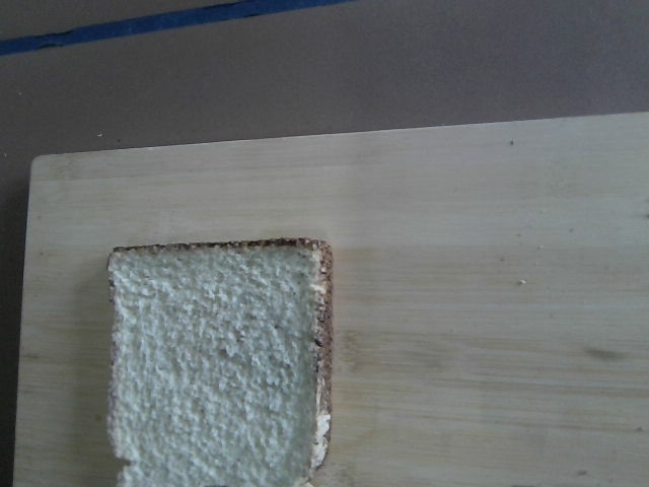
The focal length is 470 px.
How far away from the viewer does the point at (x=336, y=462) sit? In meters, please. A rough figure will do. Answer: Somewhere near 0.21 meters.
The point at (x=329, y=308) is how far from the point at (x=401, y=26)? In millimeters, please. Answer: 143 millimeters
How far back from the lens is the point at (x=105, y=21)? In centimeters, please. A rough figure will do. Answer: The camera is 28 centimeters from the point at (x=105, y=21).
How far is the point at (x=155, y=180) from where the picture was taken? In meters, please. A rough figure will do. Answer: Looks like 0.25 meters.
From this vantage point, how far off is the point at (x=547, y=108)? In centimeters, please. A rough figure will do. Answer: Roughly 21 centimeters.
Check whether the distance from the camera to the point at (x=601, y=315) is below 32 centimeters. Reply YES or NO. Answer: YES.
